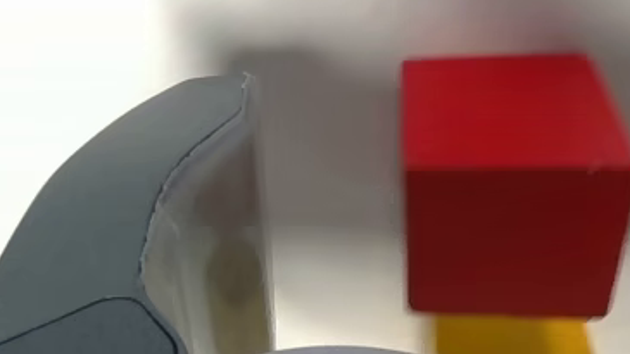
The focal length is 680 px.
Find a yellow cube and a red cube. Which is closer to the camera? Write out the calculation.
Yellow cube: pixel (515, 347), depth ≈ 17.4 cm
Red cube: pixel (515, 183), depth ≈ 11.6 cm
Comparison: 11.6 < 17.4
Answer: red cube
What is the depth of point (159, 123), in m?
0.10
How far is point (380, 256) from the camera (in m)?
0.19
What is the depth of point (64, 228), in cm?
8.5
